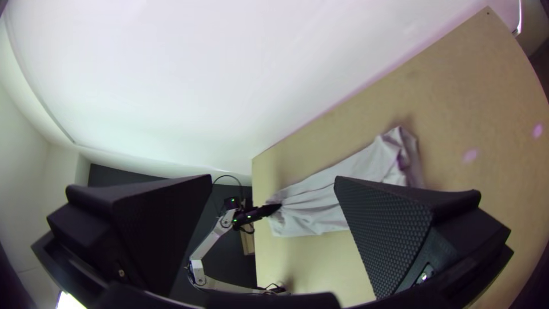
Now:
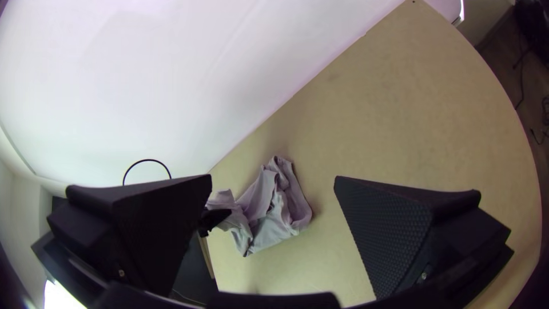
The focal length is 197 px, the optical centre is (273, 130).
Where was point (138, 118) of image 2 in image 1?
[203, 92]
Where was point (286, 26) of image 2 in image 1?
[377, 17]
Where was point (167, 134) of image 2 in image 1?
[232, 110]
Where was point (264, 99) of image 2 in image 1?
[340, 85]
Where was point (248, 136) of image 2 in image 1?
[315, 119]
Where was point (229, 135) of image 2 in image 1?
[296, 117]
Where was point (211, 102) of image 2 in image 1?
[287, 82]
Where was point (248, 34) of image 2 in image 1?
[340, 18]
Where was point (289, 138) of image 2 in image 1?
[363, 128]
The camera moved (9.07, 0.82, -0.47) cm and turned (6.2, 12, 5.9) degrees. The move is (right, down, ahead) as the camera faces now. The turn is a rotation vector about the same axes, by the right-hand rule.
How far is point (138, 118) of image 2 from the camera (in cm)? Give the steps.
Match in image 1: (203, 92)
Lens distortion: too large to triangulate
Depth by eye ≈ 48.4 cm
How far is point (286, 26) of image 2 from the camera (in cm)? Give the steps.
Match in image 1: (377, 17)
Lens distortion: too large to triangulate
Depth by eye ≈ 37.6 cm
